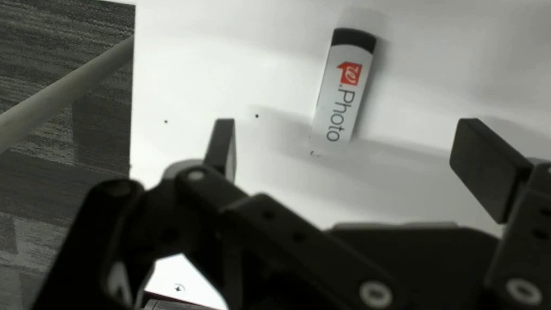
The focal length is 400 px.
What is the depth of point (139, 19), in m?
0.19
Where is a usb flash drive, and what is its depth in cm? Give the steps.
Position in the image: (344, 89)
Edges: (330, 145), (356, 29)
Apparent size = √((356 - 330)² + (145 - 29)²) = 119 px
Actual size ≈ 5.6 cm
Distance from the camera = focal length × actual size / apparent size = 400 × 5.6 / 119 = 18.8 cm
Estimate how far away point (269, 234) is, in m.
0.08
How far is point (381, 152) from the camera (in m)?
0.19
